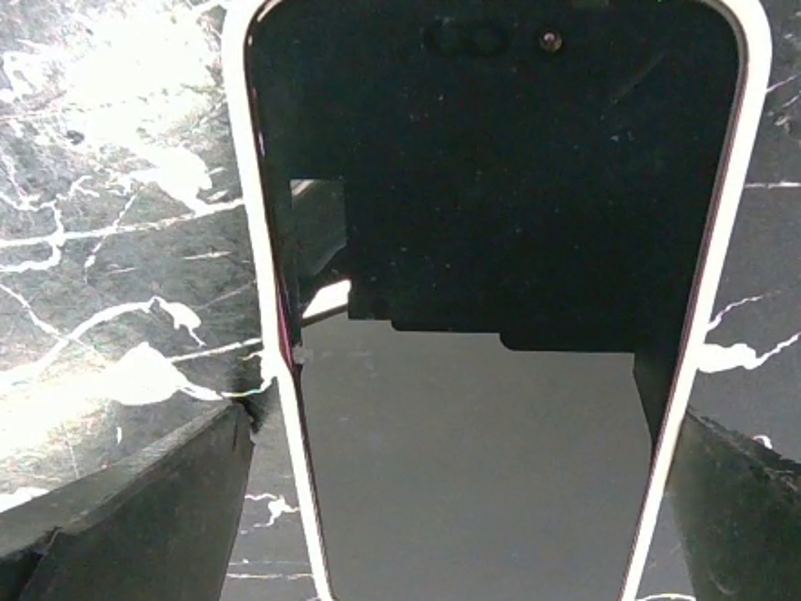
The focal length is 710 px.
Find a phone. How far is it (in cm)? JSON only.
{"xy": [495, 140], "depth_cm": 10.5}
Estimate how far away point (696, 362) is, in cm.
13.1
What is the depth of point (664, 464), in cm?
14.5
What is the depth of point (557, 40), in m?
0.095
